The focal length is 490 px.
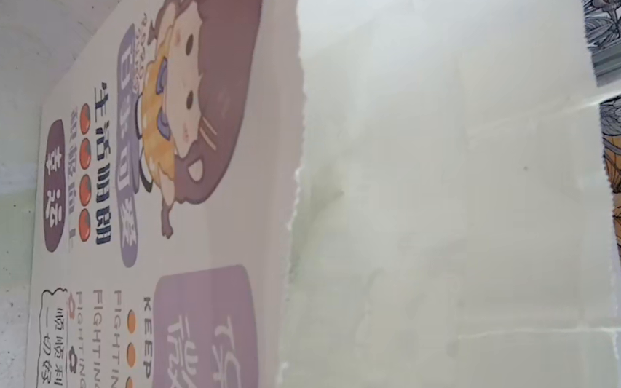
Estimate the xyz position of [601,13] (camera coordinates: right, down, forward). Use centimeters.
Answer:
(41.8, -24.6, 75.7)

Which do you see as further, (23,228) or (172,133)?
(23,228)

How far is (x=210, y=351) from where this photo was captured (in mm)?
111

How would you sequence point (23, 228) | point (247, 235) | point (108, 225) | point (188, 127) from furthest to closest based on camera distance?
point (23, 228)
point (108, 225)
point (188, 127)
point (247, 235)

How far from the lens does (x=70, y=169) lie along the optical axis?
230 mm

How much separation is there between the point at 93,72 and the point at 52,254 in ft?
0.32

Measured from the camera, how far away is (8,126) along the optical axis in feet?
0.98

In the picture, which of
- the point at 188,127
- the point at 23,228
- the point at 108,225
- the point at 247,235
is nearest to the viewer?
the point at 247,235

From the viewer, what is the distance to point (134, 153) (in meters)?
0.16

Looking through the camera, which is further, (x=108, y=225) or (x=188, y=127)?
(x=108, y=225)

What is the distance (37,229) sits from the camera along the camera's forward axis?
11.22 inches

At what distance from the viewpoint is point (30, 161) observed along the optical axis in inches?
11.96

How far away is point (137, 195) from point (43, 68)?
224mm

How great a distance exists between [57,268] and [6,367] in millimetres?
85

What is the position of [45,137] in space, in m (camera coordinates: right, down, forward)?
(-0.164, -0.032, 0.287)

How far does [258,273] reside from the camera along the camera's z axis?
3.89 inches

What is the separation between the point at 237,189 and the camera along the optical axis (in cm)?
10.8

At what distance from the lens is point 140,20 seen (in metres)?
0.17

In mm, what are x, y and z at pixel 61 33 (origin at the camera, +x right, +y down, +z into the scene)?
(-179, -107, 333)

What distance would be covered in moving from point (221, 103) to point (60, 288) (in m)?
0.16

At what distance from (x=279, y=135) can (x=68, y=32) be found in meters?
0.31

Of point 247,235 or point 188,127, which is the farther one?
point 188,127

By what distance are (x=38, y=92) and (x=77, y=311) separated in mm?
179
